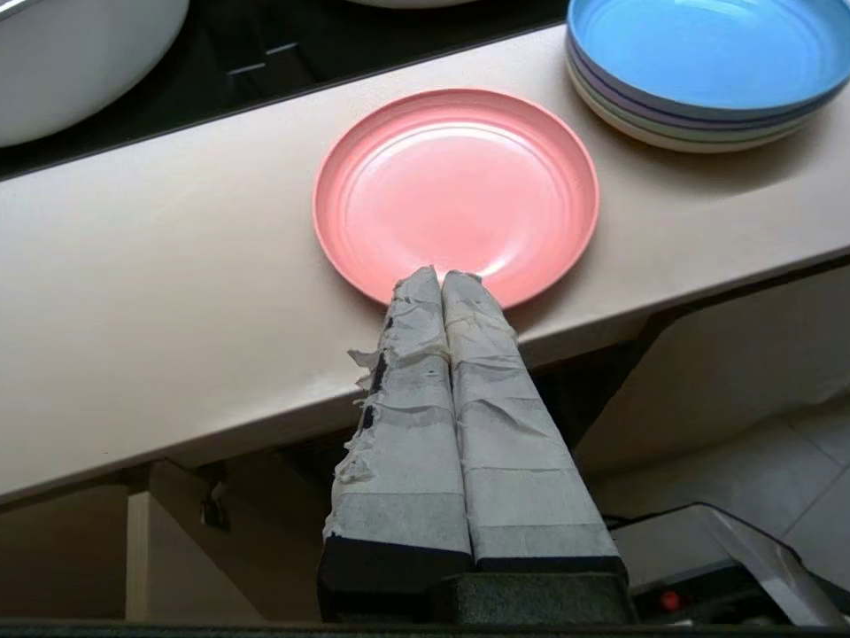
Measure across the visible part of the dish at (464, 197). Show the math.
Real span ≈ 20.2 cm
Endpoints: (313, 192), (599, 202)
Span in the image = √((599 - 313)² + (202 - 192)²) = 286 px
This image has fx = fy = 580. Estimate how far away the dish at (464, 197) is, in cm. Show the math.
Depth = focal length × real span / span in the image = 580 × 20.2 / 286 = 41.0 cm
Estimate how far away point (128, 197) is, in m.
0.471
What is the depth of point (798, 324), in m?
0.531
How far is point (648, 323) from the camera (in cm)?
45.0
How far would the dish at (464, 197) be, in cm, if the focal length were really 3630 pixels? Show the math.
Depth = focal length × real span / span in the image = 3630 × 20.2 / 286 = 256.4 cm
